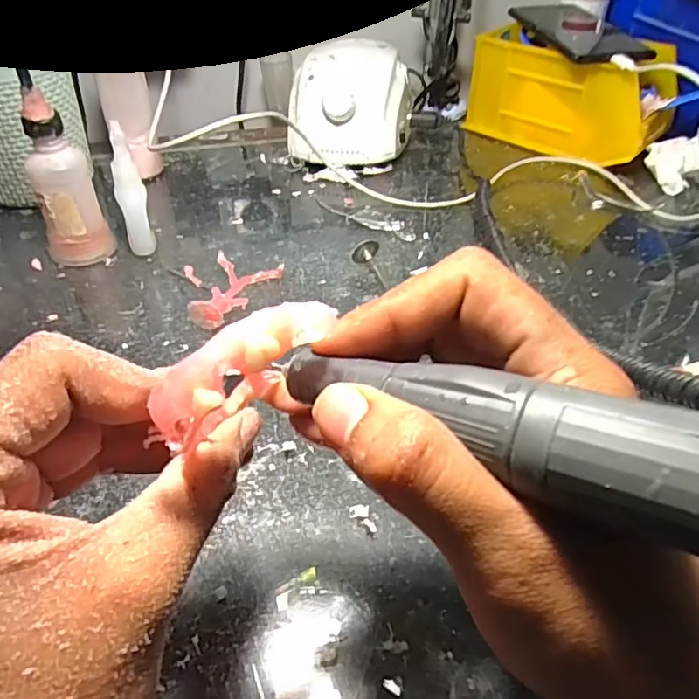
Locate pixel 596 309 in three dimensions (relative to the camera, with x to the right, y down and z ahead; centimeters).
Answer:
(16.0, -2.6, 37.4)

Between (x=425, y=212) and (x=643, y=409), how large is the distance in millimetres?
367

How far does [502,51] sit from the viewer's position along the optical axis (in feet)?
1.709

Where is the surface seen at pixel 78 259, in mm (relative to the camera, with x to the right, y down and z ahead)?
(-186, -62, 393)

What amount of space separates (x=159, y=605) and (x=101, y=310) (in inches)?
10.58

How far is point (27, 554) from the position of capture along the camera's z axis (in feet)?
0.412

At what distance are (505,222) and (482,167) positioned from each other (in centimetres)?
9.6

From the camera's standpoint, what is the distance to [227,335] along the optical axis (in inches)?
5.49

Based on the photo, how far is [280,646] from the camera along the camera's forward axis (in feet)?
0.710

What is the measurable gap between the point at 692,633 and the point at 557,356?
0.230 feet

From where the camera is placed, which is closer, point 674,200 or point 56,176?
point 56,176

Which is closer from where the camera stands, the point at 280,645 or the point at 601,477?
the point at 601,477

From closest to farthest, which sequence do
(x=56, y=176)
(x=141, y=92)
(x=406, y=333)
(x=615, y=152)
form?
(x=406, y=333) → (x=56, y=176) → (x=141, y=92) → (x=615, y=152)

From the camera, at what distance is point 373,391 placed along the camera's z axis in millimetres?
142

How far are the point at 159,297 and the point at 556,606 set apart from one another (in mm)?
312

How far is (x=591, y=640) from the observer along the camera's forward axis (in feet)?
0.409

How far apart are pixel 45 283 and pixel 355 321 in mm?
307

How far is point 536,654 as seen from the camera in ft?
0.425

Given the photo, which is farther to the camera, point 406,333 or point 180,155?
point 180,155

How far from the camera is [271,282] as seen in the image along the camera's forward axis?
387 mm

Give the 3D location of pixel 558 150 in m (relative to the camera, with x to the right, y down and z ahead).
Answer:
(0.196, -0.186, 0.539)

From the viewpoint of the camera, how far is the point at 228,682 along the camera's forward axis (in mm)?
206

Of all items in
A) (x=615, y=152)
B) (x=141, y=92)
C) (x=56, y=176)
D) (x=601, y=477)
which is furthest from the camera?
(x=615, y=152)
